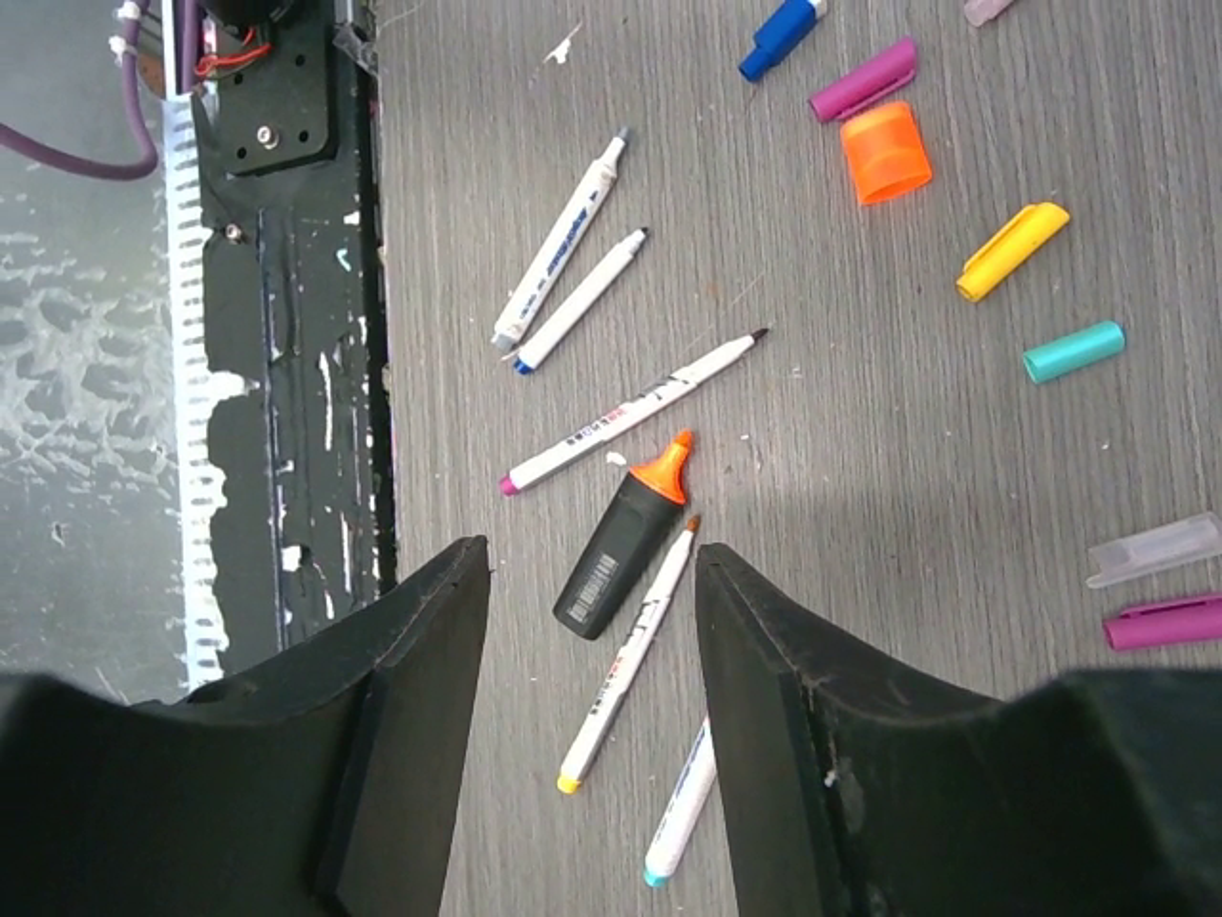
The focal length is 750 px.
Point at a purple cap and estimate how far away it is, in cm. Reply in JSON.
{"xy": [888, 71], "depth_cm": 28.8}
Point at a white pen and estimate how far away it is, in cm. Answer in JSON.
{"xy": [600, 176], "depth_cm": 32.7}
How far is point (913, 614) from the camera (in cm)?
29.2
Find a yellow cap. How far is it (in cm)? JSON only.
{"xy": [1037, 220], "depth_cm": 27.0}
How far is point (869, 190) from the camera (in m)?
0.288
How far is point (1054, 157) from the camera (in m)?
0.277
